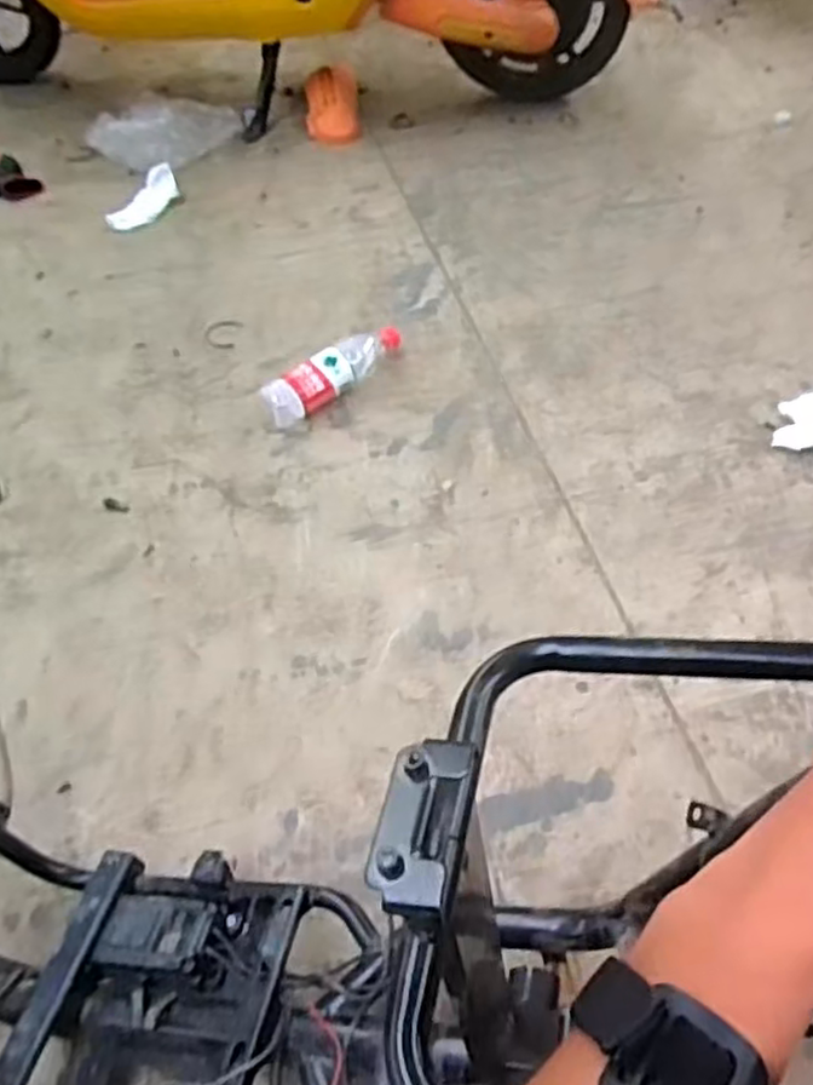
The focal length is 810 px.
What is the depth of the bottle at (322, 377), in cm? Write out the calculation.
Edges: (270, 414), (399, 332)
Physical size ≈ 21.2 cm
Apparent size = sqrt((399 - 270)^2 + (414 - 332)^2) = 153 px
Distance from the camera = focal length * physical size / apparent size = 810 * 21.2 / 153 = 112.2 cm
